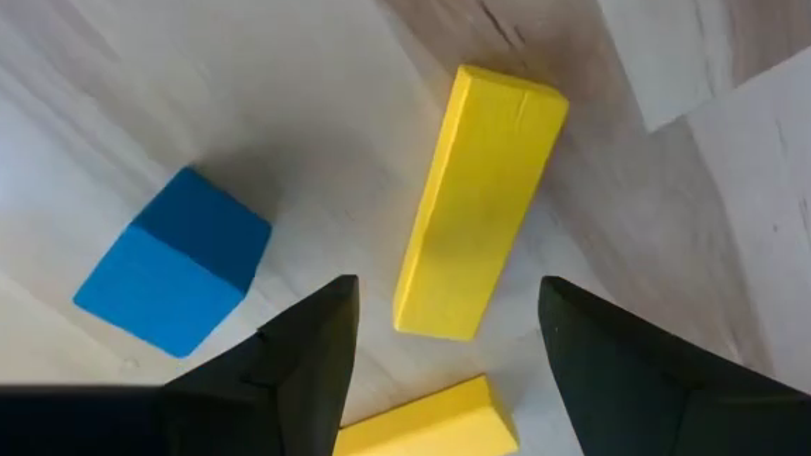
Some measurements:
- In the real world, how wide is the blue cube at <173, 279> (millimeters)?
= 29
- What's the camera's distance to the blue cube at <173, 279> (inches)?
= 4.0
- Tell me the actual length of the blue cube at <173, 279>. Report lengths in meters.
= 0.041
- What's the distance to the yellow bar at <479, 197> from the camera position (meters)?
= 0.108
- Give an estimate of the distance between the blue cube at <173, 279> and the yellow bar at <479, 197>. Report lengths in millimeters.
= 72
